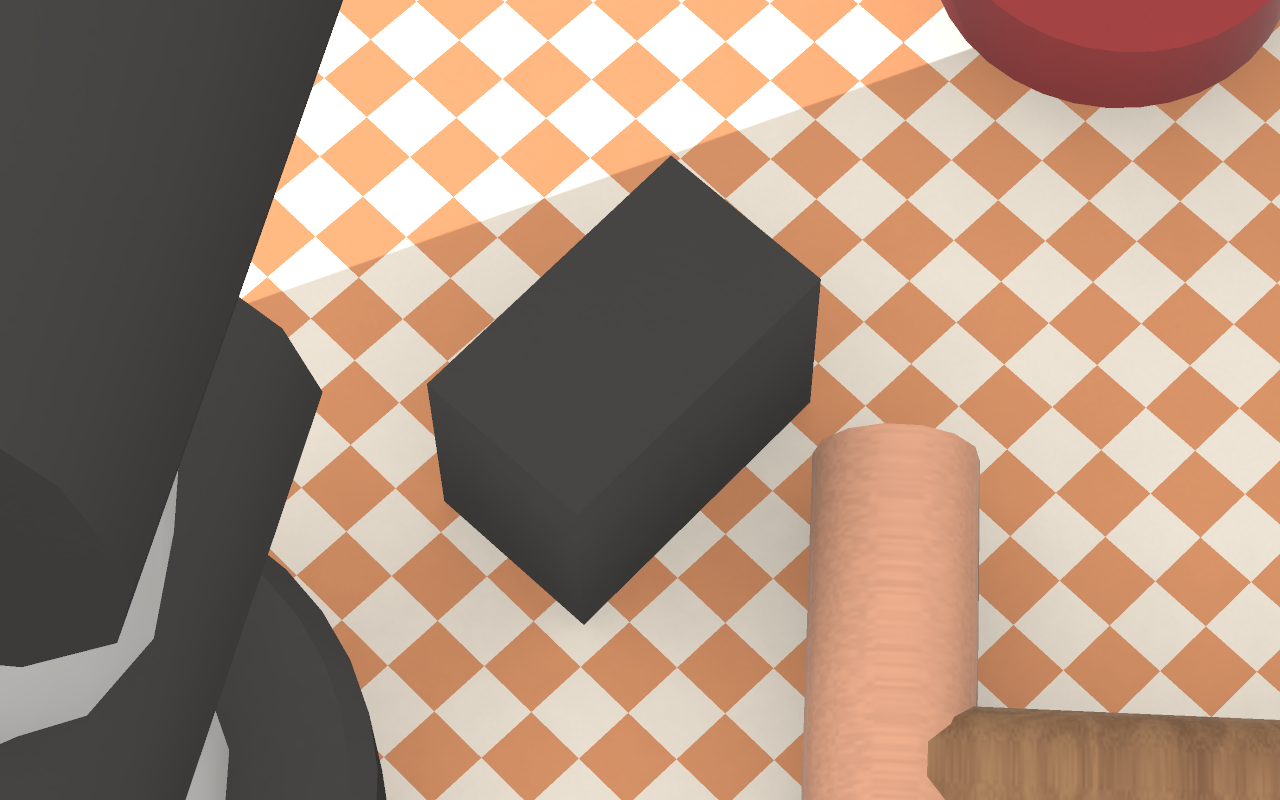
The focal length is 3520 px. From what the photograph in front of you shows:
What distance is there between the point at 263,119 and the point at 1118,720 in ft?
0.887

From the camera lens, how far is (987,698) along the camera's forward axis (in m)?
0.562

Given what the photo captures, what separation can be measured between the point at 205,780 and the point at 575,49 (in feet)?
0.559

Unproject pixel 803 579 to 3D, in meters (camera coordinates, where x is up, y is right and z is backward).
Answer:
(-0.029, 0.027, -0.571)

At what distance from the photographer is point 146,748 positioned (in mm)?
430

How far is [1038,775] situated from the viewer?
1.739 ft

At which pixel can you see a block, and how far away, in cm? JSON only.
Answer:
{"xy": [626, 388], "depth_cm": 53.5}

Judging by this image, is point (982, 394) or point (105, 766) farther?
point (982, 394)

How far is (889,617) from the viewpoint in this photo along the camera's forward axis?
54.0cm

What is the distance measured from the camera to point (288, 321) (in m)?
0.591

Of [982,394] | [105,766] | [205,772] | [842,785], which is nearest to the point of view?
[105,766]

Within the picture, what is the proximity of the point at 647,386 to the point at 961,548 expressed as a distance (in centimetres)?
5.7

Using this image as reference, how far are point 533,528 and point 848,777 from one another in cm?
6.3

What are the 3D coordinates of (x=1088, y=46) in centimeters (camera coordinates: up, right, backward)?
(5.9, 7.5, -59.0)

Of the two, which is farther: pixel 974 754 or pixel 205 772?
pixel 974 754

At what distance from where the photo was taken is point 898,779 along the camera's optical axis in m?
0.529

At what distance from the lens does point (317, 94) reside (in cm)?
61.0

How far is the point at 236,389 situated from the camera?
44.5 cm
